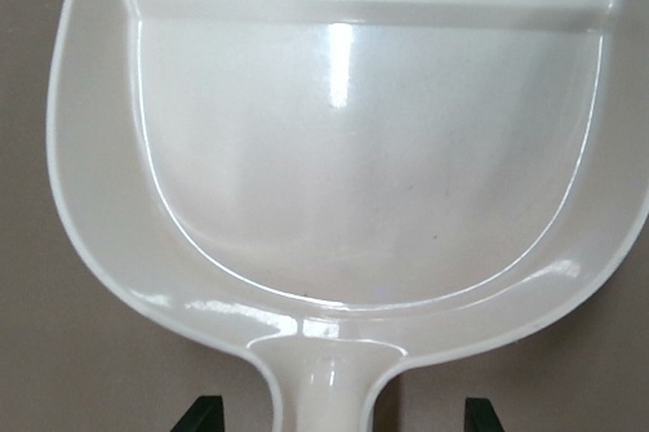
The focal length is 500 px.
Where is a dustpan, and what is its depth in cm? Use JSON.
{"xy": [351, 178], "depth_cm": 21.5}
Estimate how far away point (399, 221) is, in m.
0.214
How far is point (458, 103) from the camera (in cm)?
21.5
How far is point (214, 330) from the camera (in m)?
0.173
